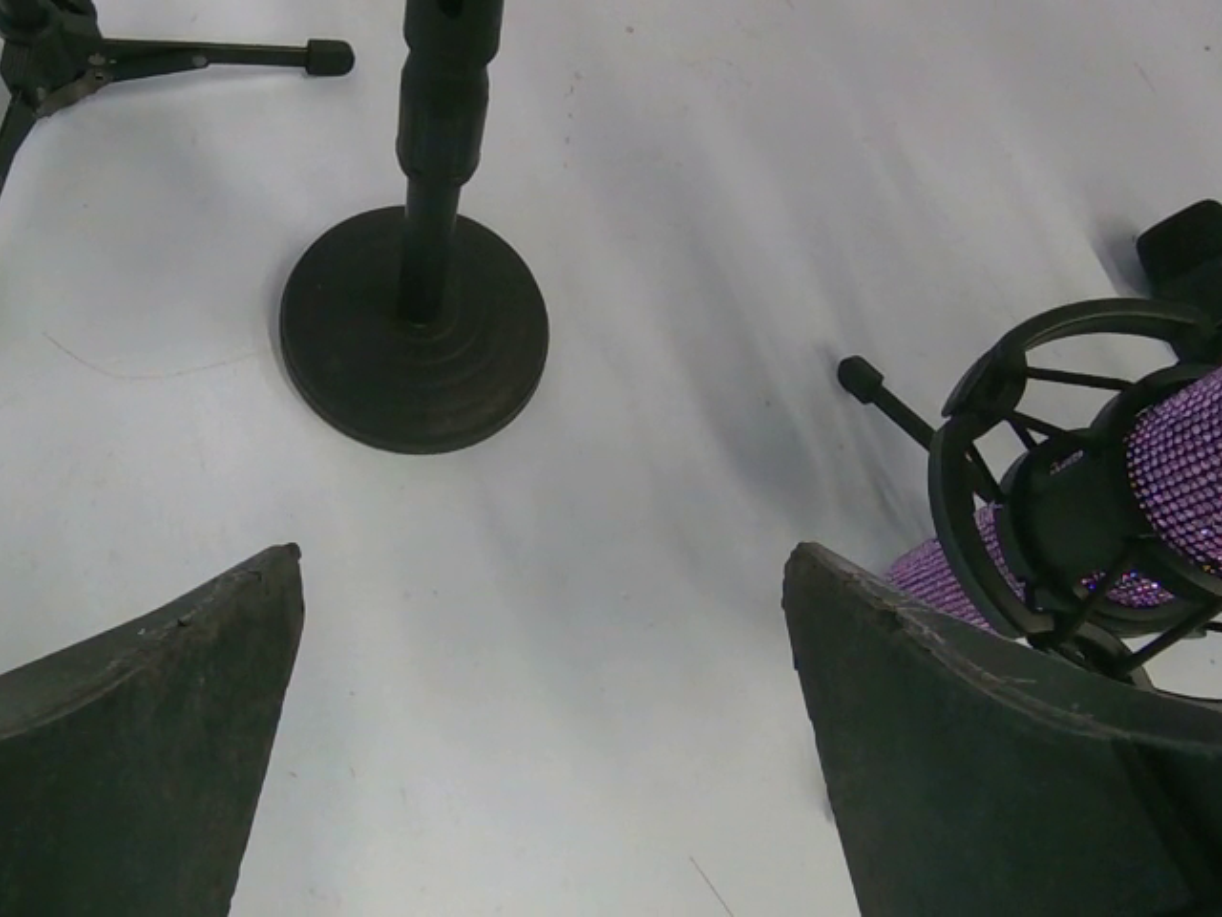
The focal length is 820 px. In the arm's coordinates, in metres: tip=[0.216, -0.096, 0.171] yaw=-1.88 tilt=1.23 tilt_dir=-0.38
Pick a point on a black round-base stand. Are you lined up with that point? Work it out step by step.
Black round-base stand: pixel (419, 386)
Spot straight below the gripper: (460, 667)
Error right in the picture ~ -0.021 m
Error up in the picture ~ 0.106 m
Picture right, in the arm's axes = (cos(yaw), sin(yaw)) = (cos(-1.88), sin(-1.88)) = (-0.304, -0.953)
Picture up, in the arm's axes = (-sin(yaw), cos(yaw)) = (0.953, -0.304)
Move = error right * picture right + error up * picture up = -0.021 * (-0.304, -0.953) + 0.106 * (0.953, -0.304) = (0.107, -0.012) m
Target = tip + move = (0.216, -0.096) + (0.107, -0.012) = (0.323, -0.108) m
Length of the move = sqrt(0.107**2 + (-0.012)**2) = 0.108 m
Lined up (within 0.02 m)? 0.108 >= 0.02, so no
